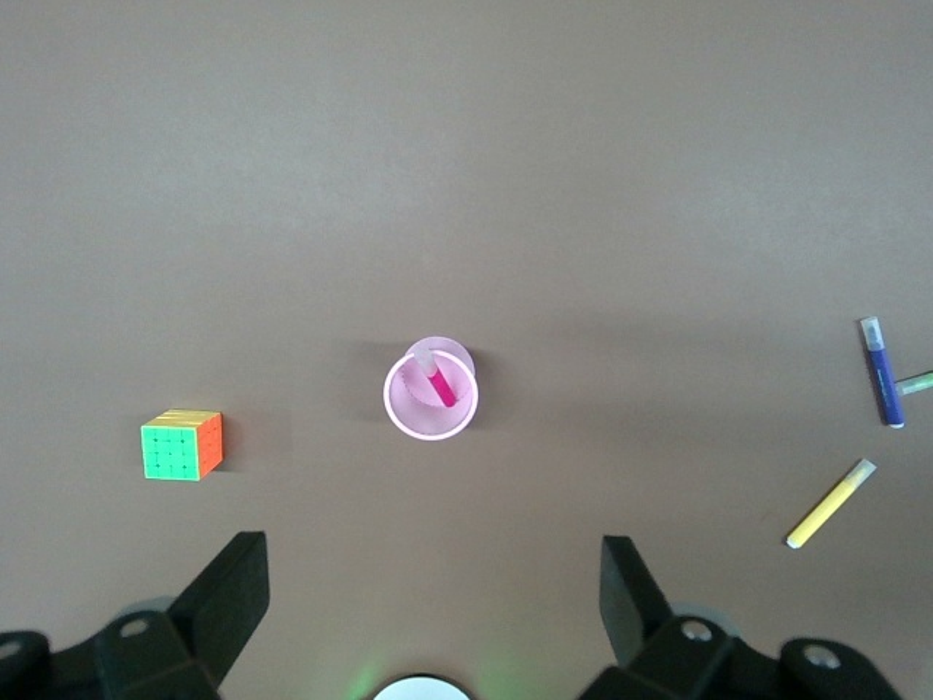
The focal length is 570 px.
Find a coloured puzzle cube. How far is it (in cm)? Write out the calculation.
Pixel: (182, 441)
Opposite edges: (182, 410), (182, 479)
Apparent size = 479 - 410 = 69 px
True size ≈ 7.8 cm
Depth = focal length · true size / apparent size = 570 · 7.8 / 69 = 64.4 cm
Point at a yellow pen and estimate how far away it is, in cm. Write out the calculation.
Pixel: (863, 470)
Opposite edges: (789, 546), (870, 462)
Apparent size = √((870 - 789)² + (546 - 462)²) = 117 px
True size ≈ 13.3 cm
Depth = focal length · true size / apparent size = 570 · 13.3 / 117 = 64.8 cm
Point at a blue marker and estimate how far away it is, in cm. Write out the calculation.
Pixel: (882, 372)
Opposite edges: (868, 319), (897, 427)
Apparent size = √((897 - 868)² + (427 - 319)²) = 112 px
True size ≈ 12.8 cm
Depth = focal length · true size / apparent size = 570 · 12.8 / 112 = 65.1 cm
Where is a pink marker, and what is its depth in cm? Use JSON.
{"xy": [442, 387], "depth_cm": 61.3}
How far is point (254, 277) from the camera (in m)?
0.618
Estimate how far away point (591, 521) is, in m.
0.667
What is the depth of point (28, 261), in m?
0.618
